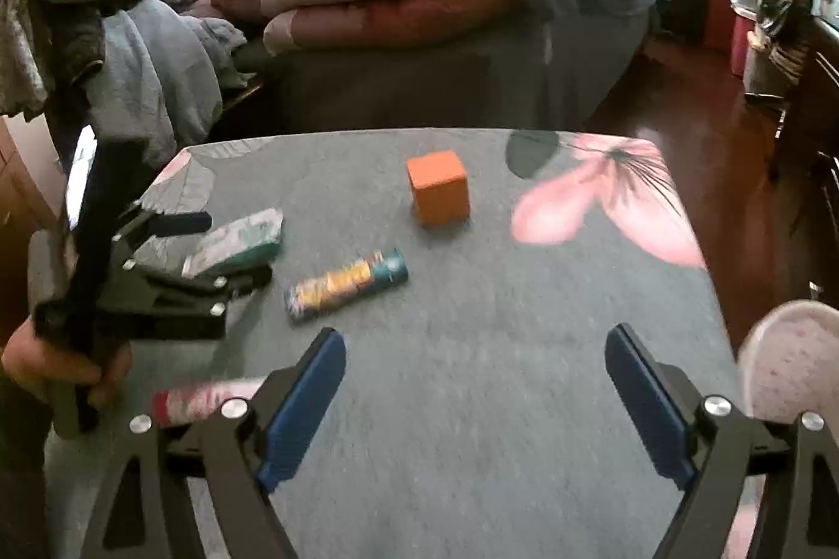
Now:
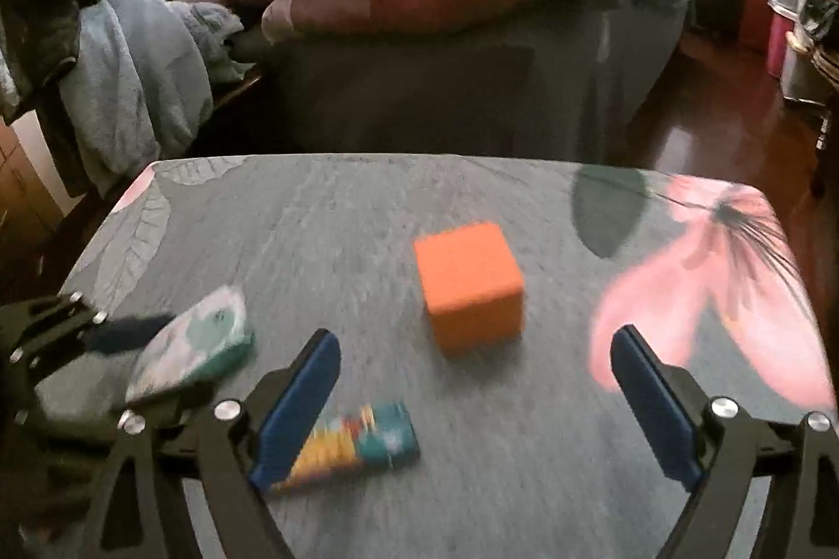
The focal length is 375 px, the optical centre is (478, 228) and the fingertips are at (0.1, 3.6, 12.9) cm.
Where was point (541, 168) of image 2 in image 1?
[486, 132]
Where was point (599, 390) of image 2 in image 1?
[516, 242]
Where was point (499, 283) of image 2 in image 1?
[454, 174]
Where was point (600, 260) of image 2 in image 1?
[521, 179]
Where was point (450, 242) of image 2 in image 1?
[426, 160]
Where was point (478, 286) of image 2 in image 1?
[442, 176]
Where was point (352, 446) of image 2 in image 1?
[368, 271]
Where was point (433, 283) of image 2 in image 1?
[416, 175]
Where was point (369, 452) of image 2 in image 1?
[378, 273]
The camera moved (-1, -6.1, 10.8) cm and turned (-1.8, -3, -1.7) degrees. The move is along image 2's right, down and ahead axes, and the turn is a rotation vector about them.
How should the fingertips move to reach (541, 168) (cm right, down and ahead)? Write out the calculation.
Same point in image 1: (486, 132)
Lens distortion: small
Corrected for the turn = (486, 132) rotated by (1.8, 3, 1.7) degrees = (509, 120)
Disparity in y = 120 − 168 = -48 px
Pixels from centre = 120 − 228 = -108 px
Depth = (focal length × move down − pixels from centre × move ahead) ÷ disparity = (375 × (-6.1) − (-108) × 10.8) ÷ (-48) = (-2287.5 − (-1166.4)) ÷ (-48) = -1121.1 ÷ (-48) = 23.4 cm
Right of the camera = (x − centre x) × depth ÷ focal length = (541 − 478) × 23.4 ÷ 375 = 3.9 cm
Down from the camera = (y − centre y) × depth ÷ focal length = (168 − 228) × 23.4 ÷ 375 = -3.7 cm
Offset = (right, down, depth) − fingertips = (3.9, -3.7, 23.4) − (0.1, 3.6, 12.9) = (3.8, -7.3, 10.5) cm
If I closed now, would that point be between the fingertips? no
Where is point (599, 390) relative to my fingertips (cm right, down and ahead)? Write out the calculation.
Same point in image 1: (516, 242)
Lens distortion: too large to triangulate
Depth by eye ≈ 13.2 cm
Right of the camera ≈ 4.8 cm
Down from the camera ≈ 6.4 cm
Offset = (right, down, depth) − fingertips = (4.8, 6.4, 13.2) − (0.1, 3.6, 12.9) = (4.7, 2.8, 0.3) cm
If I closed now, would that point be between the fingertips? no
